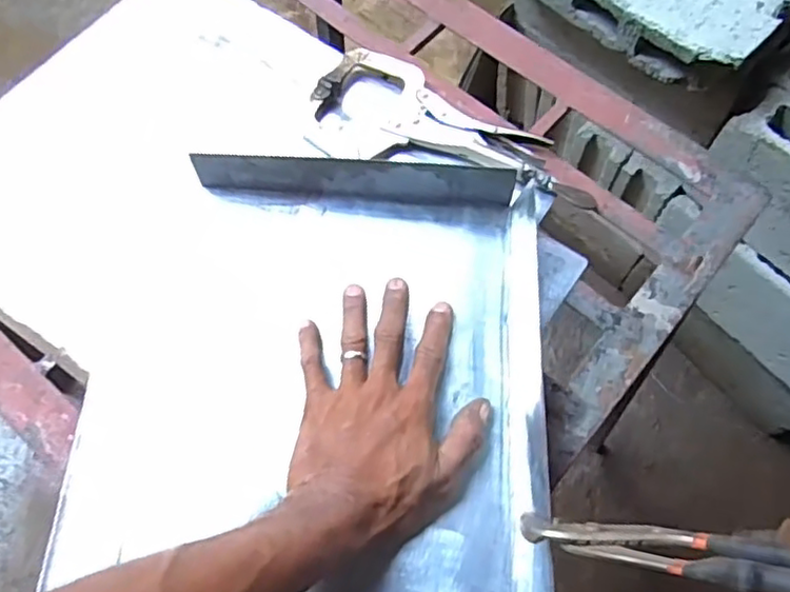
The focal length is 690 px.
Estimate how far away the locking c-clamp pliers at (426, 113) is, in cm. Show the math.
Edge pixels: (310, 103), (549, 139)
Physical size across the view ≈ 21.0 cm
Size in the image = √((549 − 310)² + (139 − 103)²) = 242 px
Depth = focal length × physical size ÷ size in the image = 690 × 21.0 ÷ 242 = 59.9 cm
